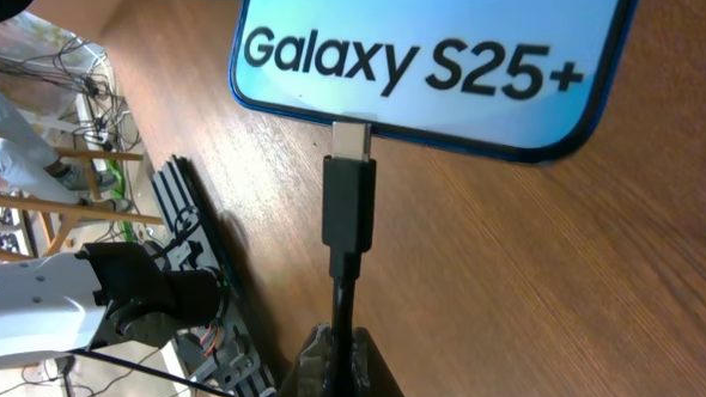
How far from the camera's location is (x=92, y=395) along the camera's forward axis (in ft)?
6.045

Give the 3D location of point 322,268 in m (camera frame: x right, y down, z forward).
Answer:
(-0.032, 0.072, 0.401)

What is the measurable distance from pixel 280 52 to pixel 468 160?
28.8cm

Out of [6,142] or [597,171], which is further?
[6,142]

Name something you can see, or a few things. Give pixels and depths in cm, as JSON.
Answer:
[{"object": "phone", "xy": [421, 61], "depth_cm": 6.9}]

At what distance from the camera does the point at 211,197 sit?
1.624 feet

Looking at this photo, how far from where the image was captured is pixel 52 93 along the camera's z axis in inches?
87.94

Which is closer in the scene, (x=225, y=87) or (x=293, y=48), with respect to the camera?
(x=293, y=48)

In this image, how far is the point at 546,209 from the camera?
311mm

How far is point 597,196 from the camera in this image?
295 mm

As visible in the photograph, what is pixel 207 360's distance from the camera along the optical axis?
1.346 ft

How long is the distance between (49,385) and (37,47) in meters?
1.814

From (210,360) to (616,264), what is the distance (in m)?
0.384

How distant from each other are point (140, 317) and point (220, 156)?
235 millimetres

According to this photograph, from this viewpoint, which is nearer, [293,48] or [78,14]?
[293,48]

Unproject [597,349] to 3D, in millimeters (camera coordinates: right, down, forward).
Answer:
(178, 110, 282)

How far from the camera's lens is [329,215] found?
8.4cm

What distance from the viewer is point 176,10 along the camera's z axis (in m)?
0.584
